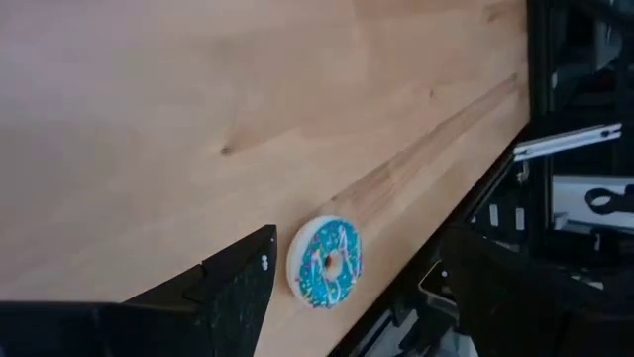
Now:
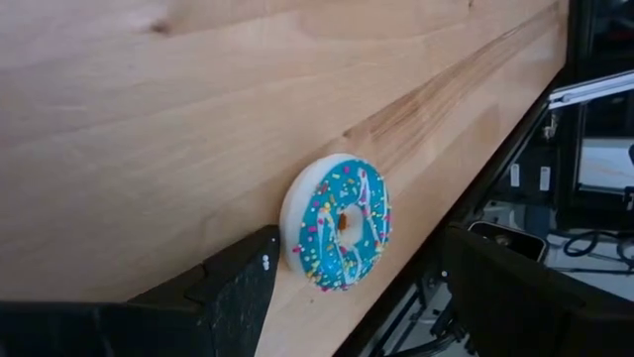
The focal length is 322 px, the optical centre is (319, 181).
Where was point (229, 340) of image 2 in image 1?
on the gripper
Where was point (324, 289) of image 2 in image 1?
[314, 306]
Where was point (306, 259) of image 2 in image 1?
[303, 286]
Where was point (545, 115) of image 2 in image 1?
[512, 164]
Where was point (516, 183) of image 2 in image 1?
[495, 223]
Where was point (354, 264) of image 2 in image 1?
[335, 290]
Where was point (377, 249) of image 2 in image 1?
[352, 281]
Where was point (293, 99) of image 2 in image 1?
[298, 179]
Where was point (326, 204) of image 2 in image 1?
[317, 250]
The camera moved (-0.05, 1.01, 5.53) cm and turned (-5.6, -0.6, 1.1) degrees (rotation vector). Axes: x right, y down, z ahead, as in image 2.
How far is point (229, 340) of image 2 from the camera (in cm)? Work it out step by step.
In image 1: it moves with the camera, so can't triangulate
Depth ≈ 7.3 cm
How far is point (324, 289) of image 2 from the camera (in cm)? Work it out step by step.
In image 1: (314, 306)
Lens distortion: small
With the camera's turn undone = (314, 306) rotated by (5.6, 0.6, -1.1) degrees = (320, 271)
Shift in y = 271 − 289 = -18 px
Pixels from centre = 271 − 181 = 90 px
Depth = (focal length × move down − pixels from centre × move ahead) ÷ shift = (322 × 1.01 − 90 × 5.53) ÷ (-18) = (325.22 − 497.7) ÷ (-18) = -172.48 ÷ (-18) = 9.6 cm
